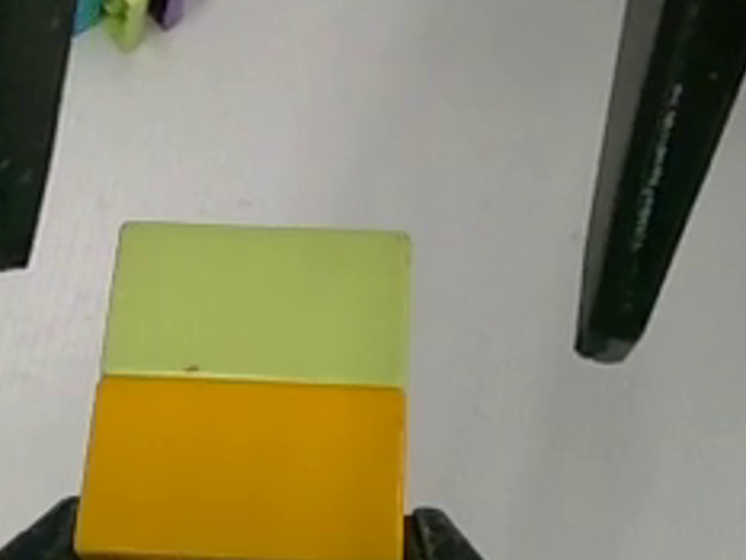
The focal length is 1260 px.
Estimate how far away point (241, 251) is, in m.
0.131
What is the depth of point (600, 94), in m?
0.515
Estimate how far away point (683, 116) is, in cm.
11.7
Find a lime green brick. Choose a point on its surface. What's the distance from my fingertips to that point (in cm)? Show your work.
Where the fingertips would meet: pixel (242, 533), depth ≈ 14.9 cm
Lime green brick: pixel (232, 305), depth ≈ 12.8 cm
Ahead = object depth − fingertip depth = 12.8 − 14.9 = -2.1 cm
Right of the fingertips ≈ 0.0 cm
Down from the fingertips ≈ -2.6 cm
Total distance = √(ahead² + right² + down²) = √((-2.1)² + 0.0² + (-2.6)²) = 3.3 cm
